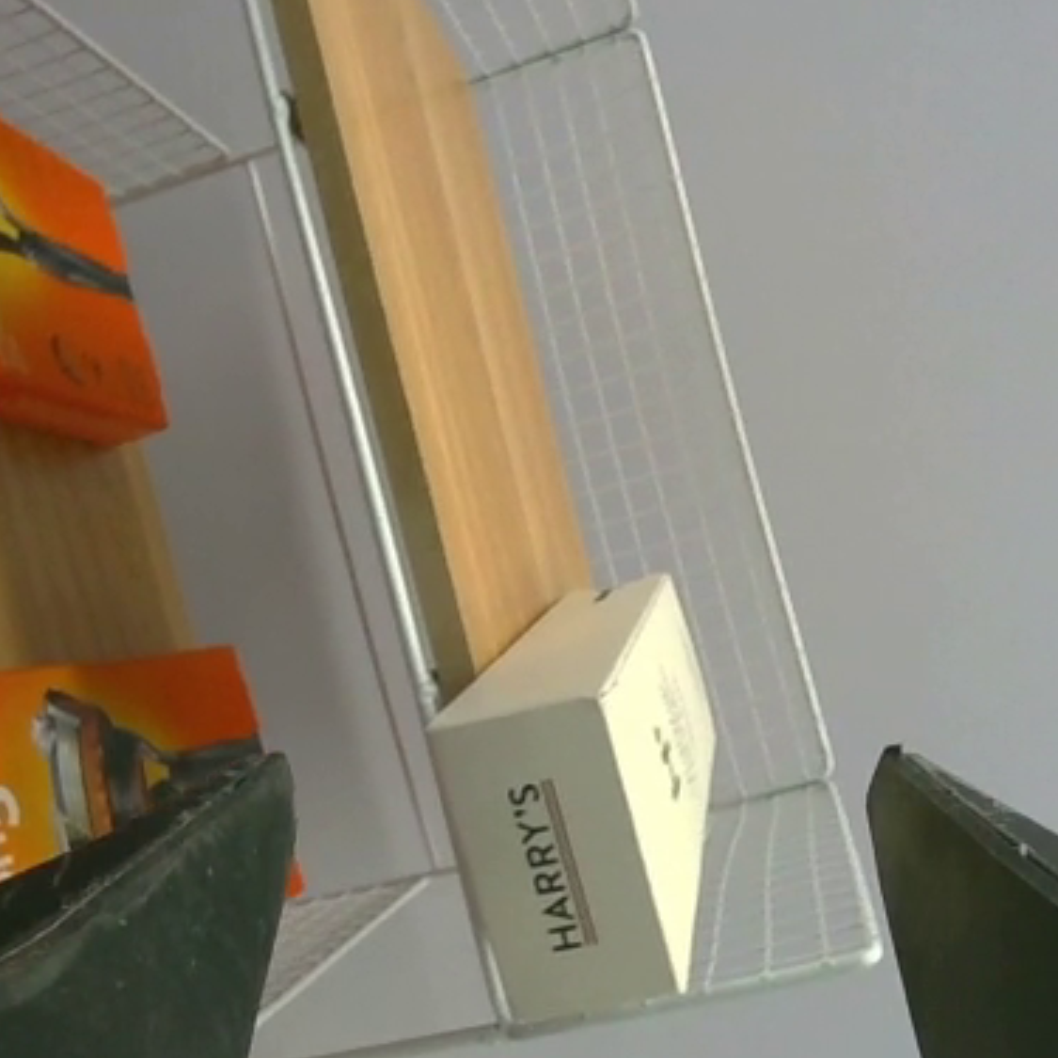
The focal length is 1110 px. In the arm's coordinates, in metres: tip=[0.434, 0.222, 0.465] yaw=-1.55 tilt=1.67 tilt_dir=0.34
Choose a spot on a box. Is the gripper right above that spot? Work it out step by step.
Box: pixel (576, 746)
Where the gripper would land: left of the image
Offset right in the image ≈ 0.020 m
Offset up in the image ≈ 0.035 m
Image right, in the arm's axes = (cos(yaw), sin(yaw)) = (cos(-1.55), sin(-1.55)) = (0.021, -1.000)
Image up, in the arm's axes = (-sin(yaw), cos(yaw)) = (1.000, 0.021)
Move = offset right × image right + offset up × image up = 0.020 × (0.021, -1.000) + 0.035 × (1.000, 0.021) = (0.035, -0.019) m
Goal = tip + move = (0.434, 0.222) + (0.035, -0.019) = (0.469, 0.203) m
Length of the move = √(0.035² + (-0.019)²) = 0.040 m
Lined up (within 0.02 m)? 0.040 ≥ 0.02, so no
